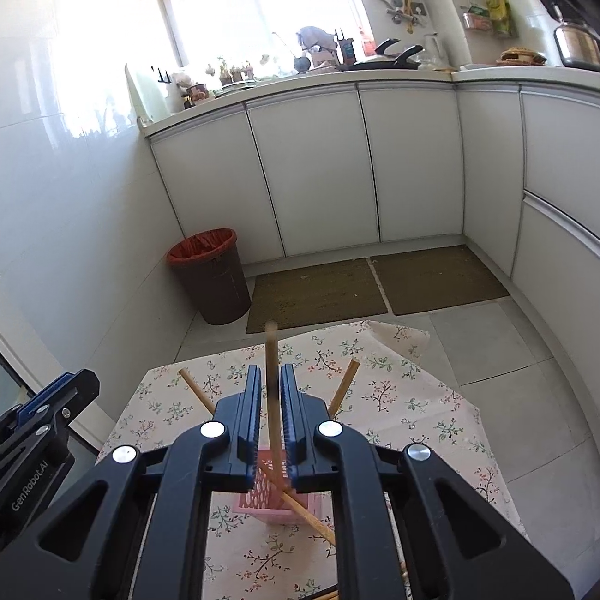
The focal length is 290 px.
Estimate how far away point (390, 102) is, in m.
0.748
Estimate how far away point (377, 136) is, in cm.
83.9
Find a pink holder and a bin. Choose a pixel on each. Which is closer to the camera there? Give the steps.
Pink holder: pixel (274, 501), depth ≈ 25.3 cm
Bin: pixel (212, 277), depth ≈ 94.2 cm
Depths: 25.3 < 94.2
Closer: pink holder
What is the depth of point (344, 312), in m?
0.954
